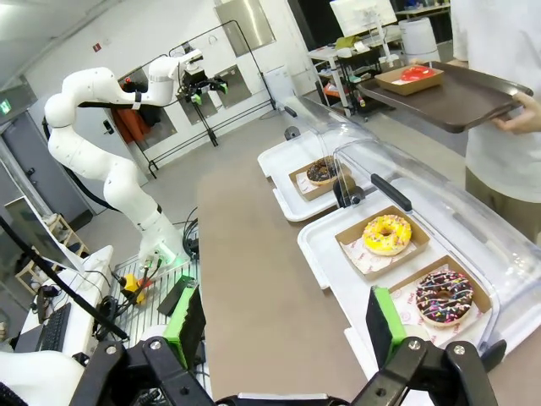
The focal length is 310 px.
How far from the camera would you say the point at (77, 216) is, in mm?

3877 millimeters, roughly.

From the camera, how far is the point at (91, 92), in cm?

Somewhere near 88.6 centimeters.

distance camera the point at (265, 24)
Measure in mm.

That's 3596 millimeters.

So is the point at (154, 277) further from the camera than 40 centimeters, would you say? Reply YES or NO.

YES.

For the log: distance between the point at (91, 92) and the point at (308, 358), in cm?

About 103.5 centimeters.

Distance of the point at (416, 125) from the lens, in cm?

About 258.4 centimeters from the camera.

